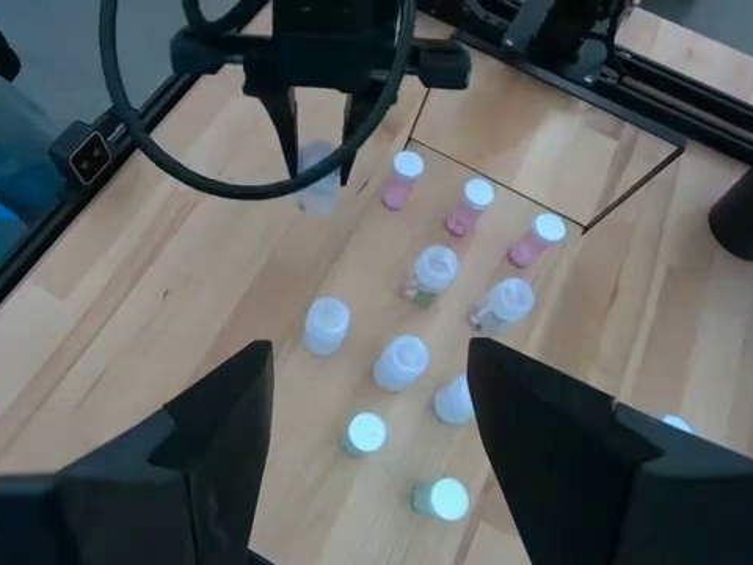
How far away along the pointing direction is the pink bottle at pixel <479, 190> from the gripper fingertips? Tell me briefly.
14 in in the pointing direction.
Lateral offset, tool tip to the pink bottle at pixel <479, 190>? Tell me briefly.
It's 5 in right.
